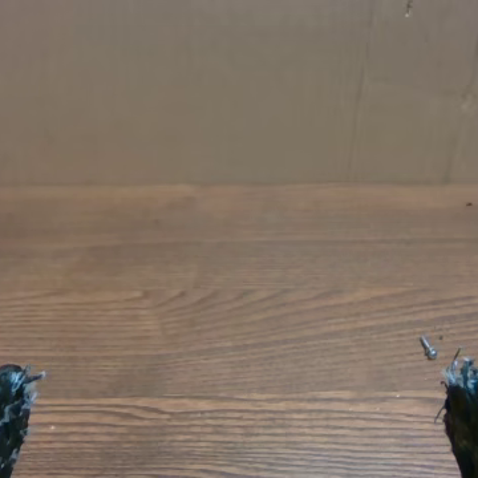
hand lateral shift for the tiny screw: right: 0.146 metres
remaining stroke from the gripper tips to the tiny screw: 0.193 metres
